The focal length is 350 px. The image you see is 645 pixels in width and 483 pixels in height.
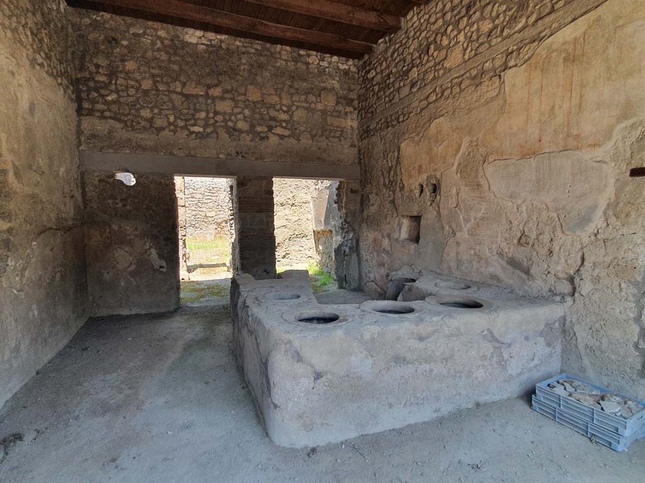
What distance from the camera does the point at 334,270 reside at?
26.6 ft

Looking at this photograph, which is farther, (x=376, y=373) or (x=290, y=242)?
(x=290, y=242)

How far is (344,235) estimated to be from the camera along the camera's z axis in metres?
6.33

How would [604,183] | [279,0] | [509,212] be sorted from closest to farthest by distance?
1. [604,183]
2. [509,212]
3. [279,0]

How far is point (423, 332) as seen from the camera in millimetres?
2279

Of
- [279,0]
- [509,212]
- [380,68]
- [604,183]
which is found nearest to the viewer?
[604,183]

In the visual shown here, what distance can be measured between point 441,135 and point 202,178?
11.6 meters

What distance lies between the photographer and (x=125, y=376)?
3.02 meters

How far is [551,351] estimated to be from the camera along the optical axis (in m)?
2.64

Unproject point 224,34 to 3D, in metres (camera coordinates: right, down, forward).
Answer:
(-1.43, -3.02, 5.12)

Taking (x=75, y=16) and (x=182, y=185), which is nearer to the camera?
(x=75, y=16)

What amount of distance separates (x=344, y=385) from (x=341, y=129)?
4.68 m

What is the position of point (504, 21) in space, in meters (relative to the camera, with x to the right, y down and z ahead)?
(1.63, -1.98, 3.16)

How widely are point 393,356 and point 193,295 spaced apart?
15.9 ft

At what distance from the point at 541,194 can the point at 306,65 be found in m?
4.18

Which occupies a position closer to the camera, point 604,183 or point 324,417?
point 324,417

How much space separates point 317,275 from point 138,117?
209 inches

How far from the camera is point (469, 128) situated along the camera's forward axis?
358 cm

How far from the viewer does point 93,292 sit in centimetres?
471

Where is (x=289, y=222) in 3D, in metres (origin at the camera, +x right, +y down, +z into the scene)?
(-1.12, -0.63, 11.86)

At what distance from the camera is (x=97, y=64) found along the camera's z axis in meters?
4.62

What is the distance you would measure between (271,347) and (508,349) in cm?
168

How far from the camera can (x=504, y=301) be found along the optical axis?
9.20 feet
